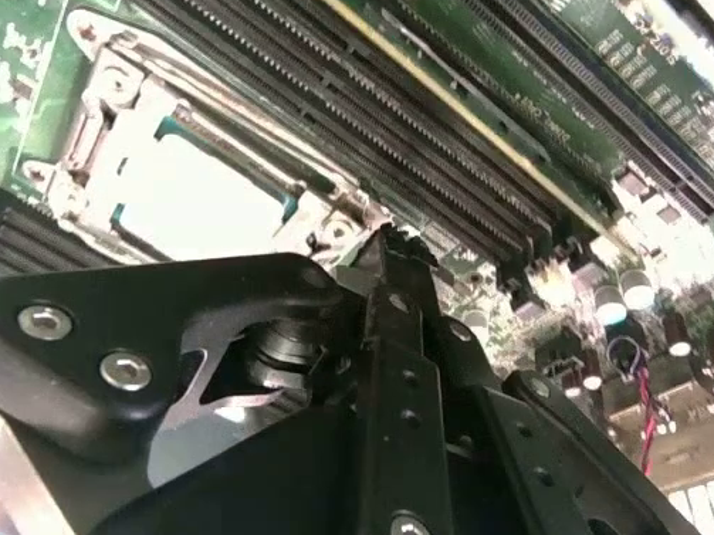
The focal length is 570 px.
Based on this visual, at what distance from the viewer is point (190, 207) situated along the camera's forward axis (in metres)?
0.16

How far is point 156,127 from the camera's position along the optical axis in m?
0.15

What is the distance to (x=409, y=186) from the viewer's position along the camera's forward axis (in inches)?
6.06

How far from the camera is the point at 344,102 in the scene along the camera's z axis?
14.0 centimetres

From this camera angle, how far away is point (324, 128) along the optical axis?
0.481 ft

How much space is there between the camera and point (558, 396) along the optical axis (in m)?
0.12

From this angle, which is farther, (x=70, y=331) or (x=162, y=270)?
(x=162, y=270)

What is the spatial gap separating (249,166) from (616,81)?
92 millimetres

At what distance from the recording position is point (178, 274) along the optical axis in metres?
0.09

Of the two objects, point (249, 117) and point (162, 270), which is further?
point (249, 117)

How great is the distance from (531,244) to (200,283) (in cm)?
9.9

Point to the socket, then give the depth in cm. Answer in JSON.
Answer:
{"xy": [75, 188], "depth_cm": 16.8}

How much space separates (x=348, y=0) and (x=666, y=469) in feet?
0.55

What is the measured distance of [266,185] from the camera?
6.16 inches

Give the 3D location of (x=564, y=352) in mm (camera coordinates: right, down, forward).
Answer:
(68, 28, 185)

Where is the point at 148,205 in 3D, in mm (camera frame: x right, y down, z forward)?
(-61, -18, 166)

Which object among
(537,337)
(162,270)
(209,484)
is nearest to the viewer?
(209,484)

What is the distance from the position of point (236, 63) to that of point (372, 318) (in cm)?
7.4
